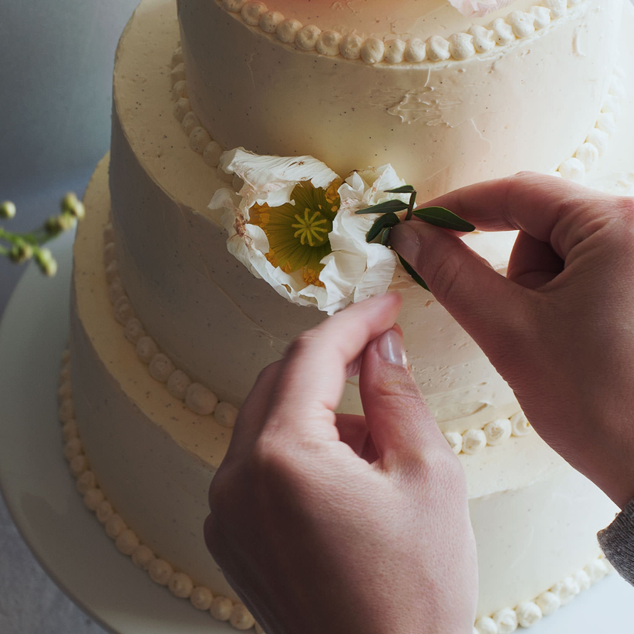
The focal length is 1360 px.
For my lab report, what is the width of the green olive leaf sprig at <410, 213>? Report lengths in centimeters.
3
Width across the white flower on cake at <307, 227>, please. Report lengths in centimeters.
7
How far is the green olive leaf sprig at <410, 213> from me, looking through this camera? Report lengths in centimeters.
47
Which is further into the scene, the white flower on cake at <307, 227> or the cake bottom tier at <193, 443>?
cake bottom tier
